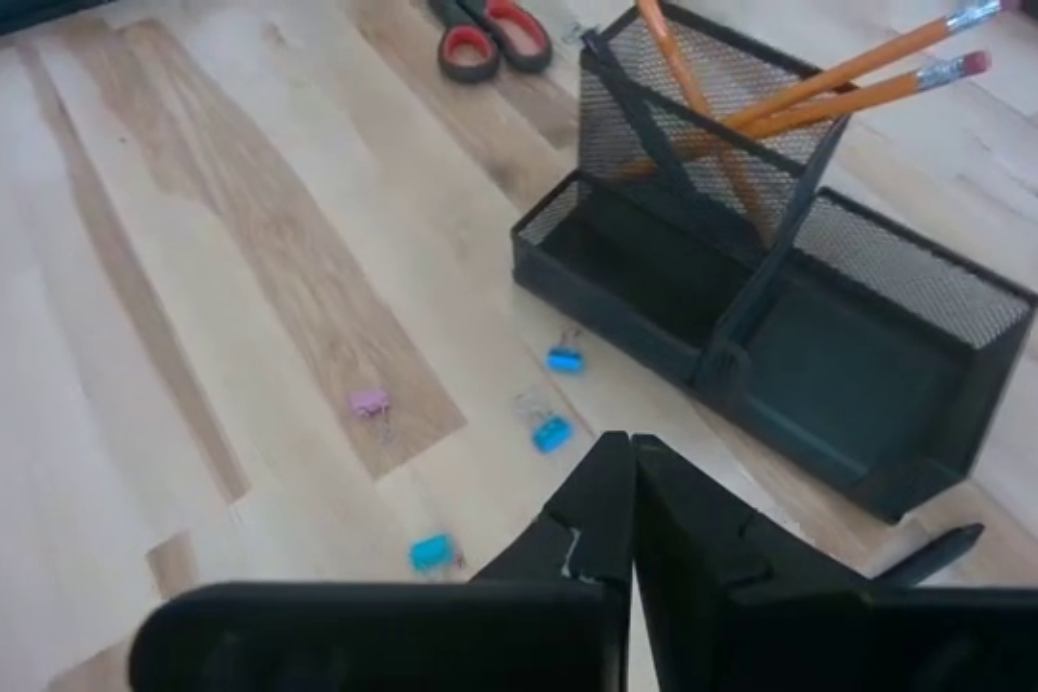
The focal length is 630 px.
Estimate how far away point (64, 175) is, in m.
0.342
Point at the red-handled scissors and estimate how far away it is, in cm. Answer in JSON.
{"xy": [494, 31], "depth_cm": 40.1}
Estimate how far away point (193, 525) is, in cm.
25.2
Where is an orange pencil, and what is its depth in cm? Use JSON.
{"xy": [694, 93], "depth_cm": 27.0}
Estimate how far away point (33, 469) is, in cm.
26.1
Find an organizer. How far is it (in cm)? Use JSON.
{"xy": [840, 333], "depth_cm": 30.3}
